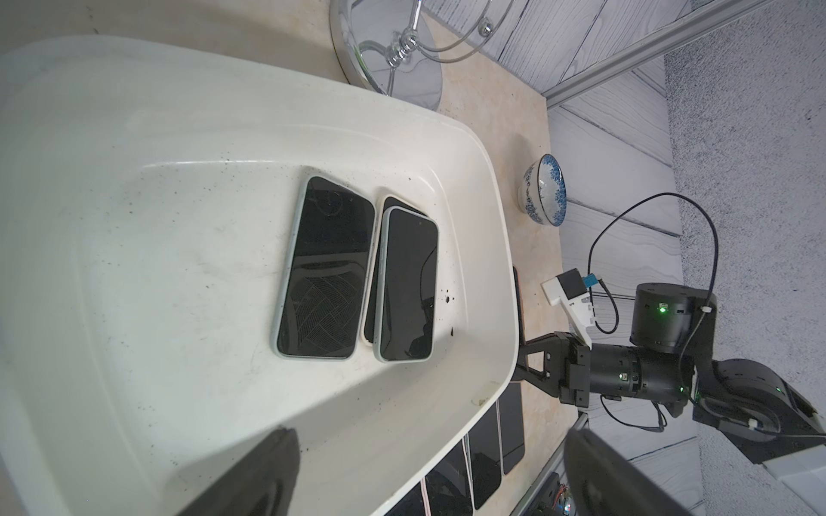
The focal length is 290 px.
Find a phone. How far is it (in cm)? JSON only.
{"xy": [325, 276], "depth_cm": 25.3}
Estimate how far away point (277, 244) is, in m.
0.237
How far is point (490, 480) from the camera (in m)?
0.421
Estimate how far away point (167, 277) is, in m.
0.185
